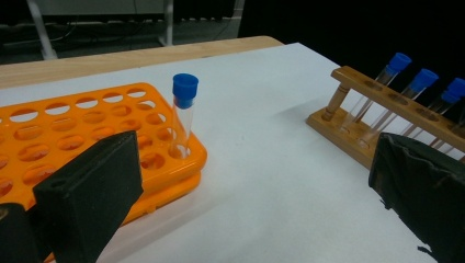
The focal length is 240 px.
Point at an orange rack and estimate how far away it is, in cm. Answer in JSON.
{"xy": [52, 127], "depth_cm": 18.6}
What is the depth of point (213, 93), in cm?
35.1
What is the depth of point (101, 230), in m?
0.07
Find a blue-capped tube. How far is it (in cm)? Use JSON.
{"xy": [184, 80], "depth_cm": 15.2}
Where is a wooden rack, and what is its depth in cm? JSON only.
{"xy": [325, 119], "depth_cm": 32.8}
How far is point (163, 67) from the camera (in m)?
0.38
